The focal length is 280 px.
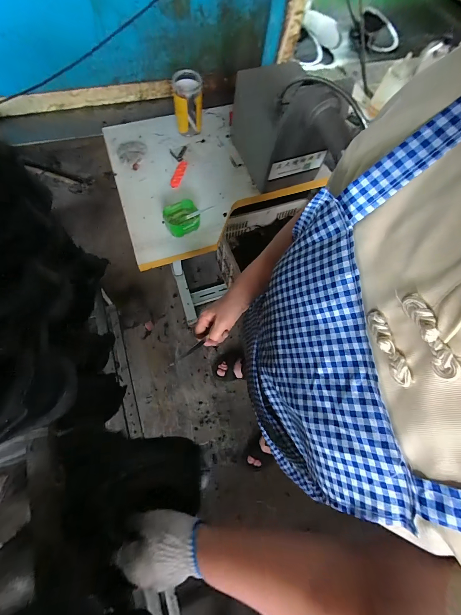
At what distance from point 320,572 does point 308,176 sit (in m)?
0.890

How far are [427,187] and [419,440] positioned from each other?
16.7 cm

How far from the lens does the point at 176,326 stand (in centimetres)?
156.0

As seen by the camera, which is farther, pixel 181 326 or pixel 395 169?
pixel 181 326

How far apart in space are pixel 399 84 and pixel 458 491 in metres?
1.231

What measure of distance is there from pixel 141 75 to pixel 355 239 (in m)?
1.201

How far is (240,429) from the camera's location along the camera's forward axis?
1.413 metres

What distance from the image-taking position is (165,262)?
0.775 metres

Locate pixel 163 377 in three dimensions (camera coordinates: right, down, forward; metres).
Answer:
(-0.349, 0.345, 1.434)

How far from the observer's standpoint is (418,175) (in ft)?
0.620

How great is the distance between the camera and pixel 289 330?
28.0 cm

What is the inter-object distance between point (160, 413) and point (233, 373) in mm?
400

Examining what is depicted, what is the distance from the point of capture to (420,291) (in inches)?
7.29

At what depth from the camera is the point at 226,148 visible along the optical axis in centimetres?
91.1

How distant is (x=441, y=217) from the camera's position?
0.178m

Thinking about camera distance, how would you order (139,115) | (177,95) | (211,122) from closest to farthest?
(177,95), (211,122), (139,115)

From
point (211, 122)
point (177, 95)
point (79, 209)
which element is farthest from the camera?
point (79, 209)

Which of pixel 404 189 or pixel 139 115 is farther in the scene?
pixel 139 115

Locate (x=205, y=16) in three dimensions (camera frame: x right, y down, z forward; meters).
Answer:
(-0.086, -0.973, 0.831)

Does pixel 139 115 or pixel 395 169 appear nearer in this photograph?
pixel 395 169

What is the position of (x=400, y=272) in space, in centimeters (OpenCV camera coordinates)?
(11.7, -2.6, 19.7)

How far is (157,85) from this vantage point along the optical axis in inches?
39.06

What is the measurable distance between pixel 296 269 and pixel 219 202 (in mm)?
644
